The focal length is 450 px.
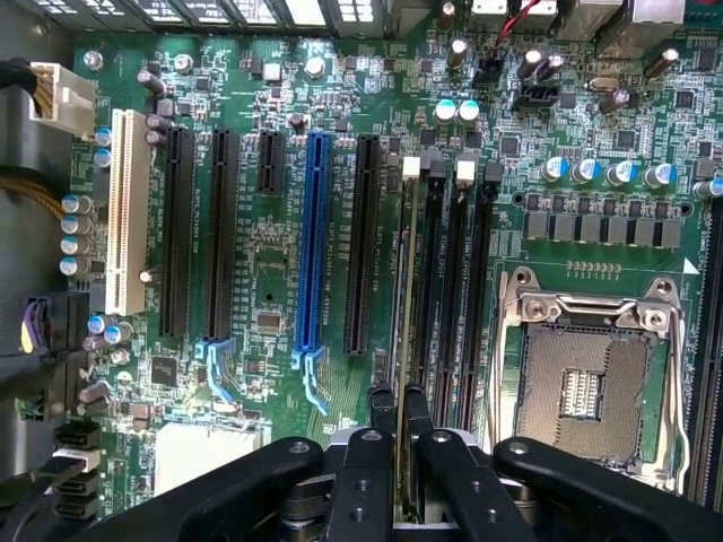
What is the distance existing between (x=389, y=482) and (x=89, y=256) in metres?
0.178

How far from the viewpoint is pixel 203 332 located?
18.9 cm

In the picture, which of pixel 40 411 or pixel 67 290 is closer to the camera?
pixel 40 411

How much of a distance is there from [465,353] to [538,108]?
0.346 feet

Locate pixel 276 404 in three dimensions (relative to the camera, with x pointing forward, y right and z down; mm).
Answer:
(198, -38, 57)

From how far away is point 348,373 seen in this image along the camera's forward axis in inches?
7.64

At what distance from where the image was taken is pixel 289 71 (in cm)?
19.0

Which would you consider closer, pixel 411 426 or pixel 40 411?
pixel 411 426

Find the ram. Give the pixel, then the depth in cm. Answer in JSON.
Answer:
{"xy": [404, 281], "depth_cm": 18.8}

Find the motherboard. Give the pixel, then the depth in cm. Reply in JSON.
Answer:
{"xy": [271, 281], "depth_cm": 19.5}

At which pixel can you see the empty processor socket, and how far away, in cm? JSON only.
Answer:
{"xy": [588, 384], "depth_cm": 18.4}

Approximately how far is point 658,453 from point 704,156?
123mm

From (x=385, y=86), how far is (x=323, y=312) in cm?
9.9

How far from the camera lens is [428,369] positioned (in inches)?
7.42

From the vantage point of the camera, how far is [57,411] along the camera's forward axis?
188mm

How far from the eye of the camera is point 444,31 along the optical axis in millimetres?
182

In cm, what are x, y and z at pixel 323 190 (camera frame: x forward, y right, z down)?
(18.1, -1.5, -3.5)

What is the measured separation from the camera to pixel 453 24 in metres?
0.181

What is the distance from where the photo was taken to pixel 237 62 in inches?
7.53
